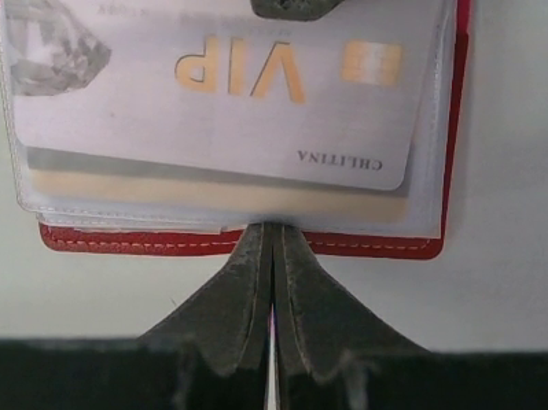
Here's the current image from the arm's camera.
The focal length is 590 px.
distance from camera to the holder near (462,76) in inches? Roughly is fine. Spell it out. Five inches
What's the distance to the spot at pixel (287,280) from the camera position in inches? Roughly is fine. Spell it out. Four inches
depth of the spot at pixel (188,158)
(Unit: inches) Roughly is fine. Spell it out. Five inches
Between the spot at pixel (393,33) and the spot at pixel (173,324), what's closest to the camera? The spot at pixel (173,324)
